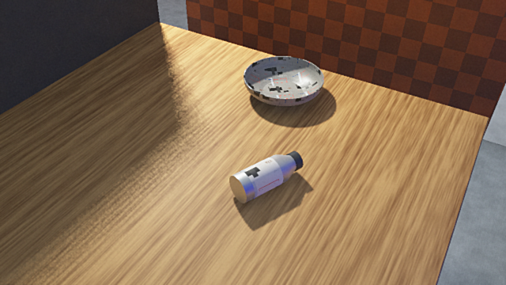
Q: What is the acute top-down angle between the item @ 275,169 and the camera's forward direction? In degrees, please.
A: about 54 degrees
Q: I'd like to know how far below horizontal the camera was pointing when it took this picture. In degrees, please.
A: about 40 degrees
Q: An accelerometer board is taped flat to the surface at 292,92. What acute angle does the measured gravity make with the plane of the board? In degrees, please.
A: about 90 degrees
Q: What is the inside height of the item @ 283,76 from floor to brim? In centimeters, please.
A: about 4 cm
